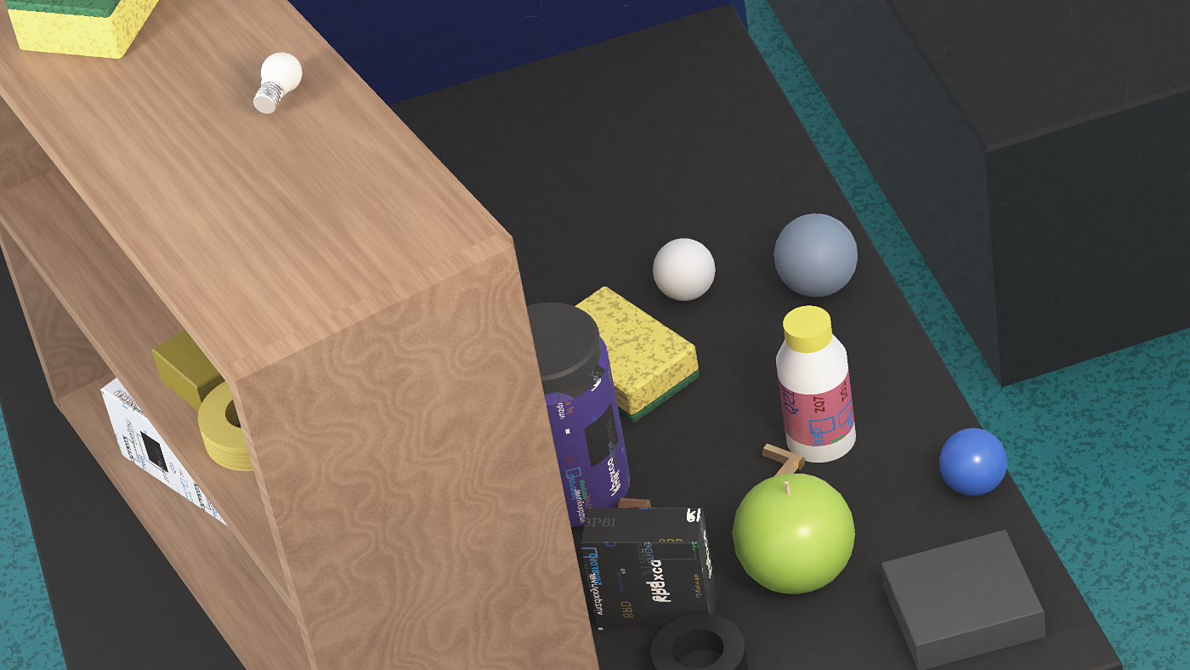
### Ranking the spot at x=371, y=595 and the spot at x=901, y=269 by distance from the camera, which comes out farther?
spot at x=901, y=269

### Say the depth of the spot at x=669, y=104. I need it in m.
2.42

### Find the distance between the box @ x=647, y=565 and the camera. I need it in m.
2.00

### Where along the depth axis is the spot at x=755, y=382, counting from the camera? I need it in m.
2.19

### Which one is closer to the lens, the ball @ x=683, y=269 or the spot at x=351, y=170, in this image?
spot at x=351, y=170

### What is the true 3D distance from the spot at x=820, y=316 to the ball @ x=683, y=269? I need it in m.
0.18

